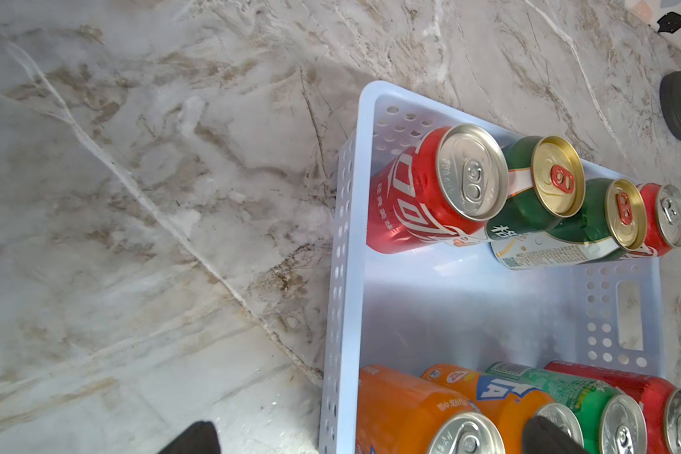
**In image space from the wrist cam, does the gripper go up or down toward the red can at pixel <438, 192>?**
Up.

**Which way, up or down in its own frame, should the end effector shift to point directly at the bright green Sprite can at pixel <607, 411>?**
In gripper coordinates, the vertical direction toward the bright green Sprite can at pixel <607, 411> is down.

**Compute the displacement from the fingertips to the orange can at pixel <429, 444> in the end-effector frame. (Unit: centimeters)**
I'd say 3.0 centimeters to the right, 6.0 centimeters down and 3.8 centimeters forward.

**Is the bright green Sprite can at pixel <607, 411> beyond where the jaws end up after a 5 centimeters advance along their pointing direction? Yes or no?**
yes

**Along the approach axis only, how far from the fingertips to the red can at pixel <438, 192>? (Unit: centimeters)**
Around 10.8 centimeters forward.

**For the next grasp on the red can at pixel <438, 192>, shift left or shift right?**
right

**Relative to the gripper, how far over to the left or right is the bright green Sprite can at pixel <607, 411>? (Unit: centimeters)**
About 16.3 centimeters to the right, I think.

